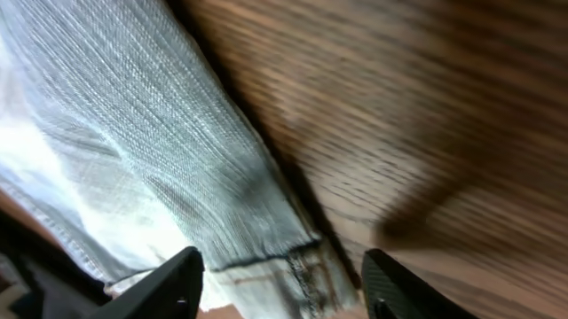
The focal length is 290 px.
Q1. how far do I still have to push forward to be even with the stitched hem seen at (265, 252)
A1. 1.6 centimetres

